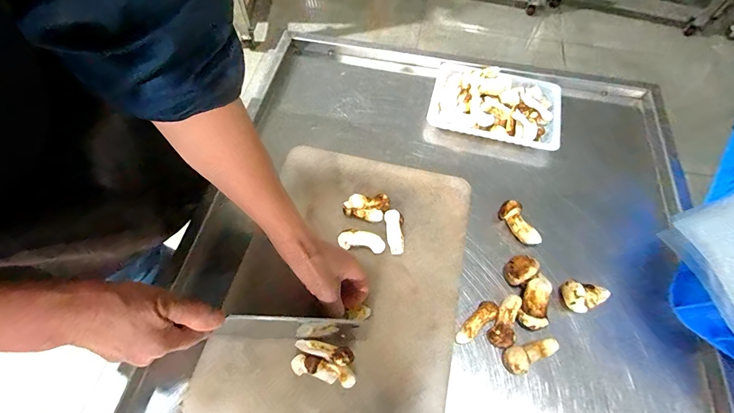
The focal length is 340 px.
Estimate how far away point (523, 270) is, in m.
0.432
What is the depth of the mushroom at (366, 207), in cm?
47.9
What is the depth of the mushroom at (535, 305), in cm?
42.3
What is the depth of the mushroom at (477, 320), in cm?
41.9
